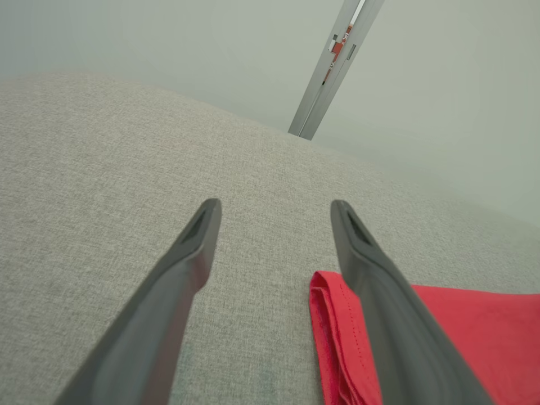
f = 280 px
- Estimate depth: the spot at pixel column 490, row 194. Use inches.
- 34in
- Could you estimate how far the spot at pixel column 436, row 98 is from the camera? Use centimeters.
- 69cm
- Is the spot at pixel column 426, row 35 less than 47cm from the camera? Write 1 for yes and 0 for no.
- 0
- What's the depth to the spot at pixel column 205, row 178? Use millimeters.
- 259mm
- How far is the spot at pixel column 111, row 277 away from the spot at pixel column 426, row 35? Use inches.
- 30in
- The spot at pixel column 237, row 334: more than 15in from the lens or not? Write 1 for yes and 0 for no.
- 0
